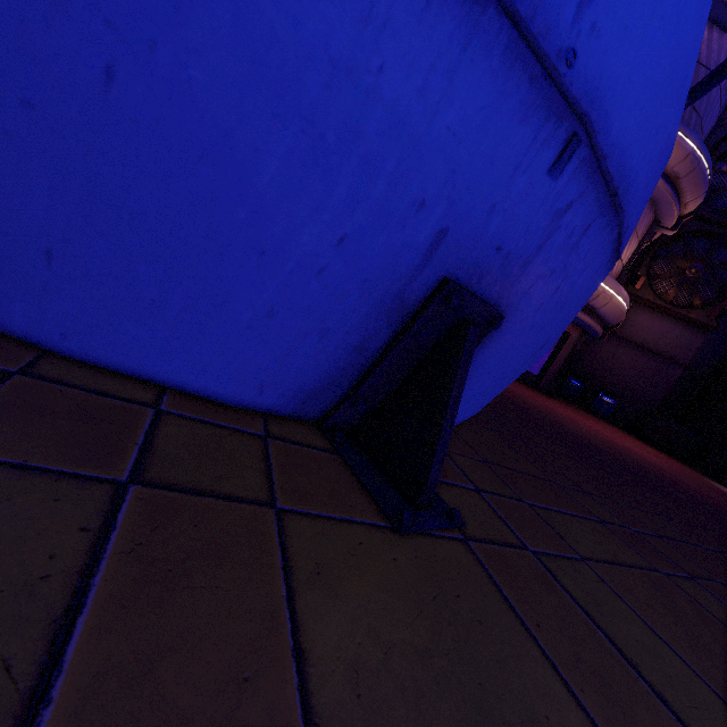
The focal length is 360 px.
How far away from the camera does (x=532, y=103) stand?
1.30 meters

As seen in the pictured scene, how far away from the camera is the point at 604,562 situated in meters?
2.08

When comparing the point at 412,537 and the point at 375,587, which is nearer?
the point at 375,587

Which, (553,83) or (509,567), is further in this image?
(509,567)

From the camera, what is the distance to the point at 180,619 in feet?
2.52

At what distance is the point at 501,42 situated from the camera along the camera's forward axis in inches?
45.5

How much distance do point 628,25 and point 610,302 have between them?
13.4m

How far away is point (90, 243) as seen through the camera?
46.1 inches

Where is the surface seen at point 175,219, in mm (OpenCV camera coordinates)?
(-603, -461, 1166)

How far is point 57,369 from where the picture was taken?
1.35 meters

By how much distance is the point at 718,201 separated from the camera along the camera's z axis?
55.2 feet

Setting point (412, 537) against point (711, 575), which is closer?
point (412, 537)

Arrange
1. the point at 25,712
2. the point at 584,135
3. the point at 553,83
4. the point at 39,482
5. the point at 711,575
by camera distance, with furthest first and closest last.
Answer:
the point at 711,575 → the point at 584,135 → the point at 553,83 → the point at 39,482 → the point at 25,712

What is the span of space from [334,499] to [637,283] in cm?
2154

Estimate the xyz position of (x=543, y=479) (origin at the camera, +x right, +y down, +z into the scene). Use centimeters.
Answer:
(151, 98, 306)

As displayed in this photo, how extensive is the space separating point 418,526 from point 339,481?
376 mm

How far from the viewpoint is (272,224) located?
3.99 feet

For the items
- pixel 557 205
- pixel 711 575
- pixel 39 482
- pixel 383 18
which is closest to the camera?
pixel 39 482

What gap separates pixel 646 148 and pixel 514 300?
3.40 feet

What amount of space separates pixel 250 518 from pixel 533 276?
1662 millimetres

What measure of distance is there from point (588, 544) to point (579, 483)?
1.53 meters

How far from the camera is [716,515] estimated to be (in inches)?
235

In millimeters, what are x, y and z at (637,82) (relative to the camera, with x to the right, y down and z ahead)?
(1171, -1200, 1552)
